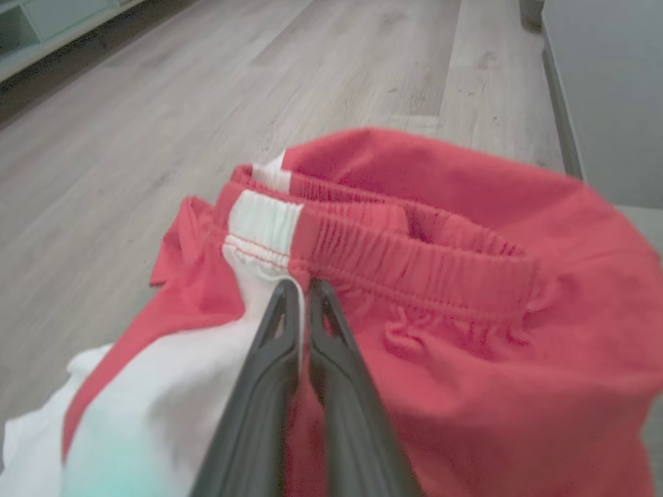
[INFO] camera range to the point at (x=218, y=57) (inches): 58.2
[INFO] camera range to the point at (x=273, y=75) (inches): 51.6
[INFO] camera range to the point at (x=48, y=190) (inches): 38.1
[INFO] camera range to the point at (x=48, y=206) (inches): 36.1
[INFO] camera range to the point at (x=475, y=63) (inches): 48.3
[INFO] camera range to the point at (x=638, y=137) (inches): 19.0
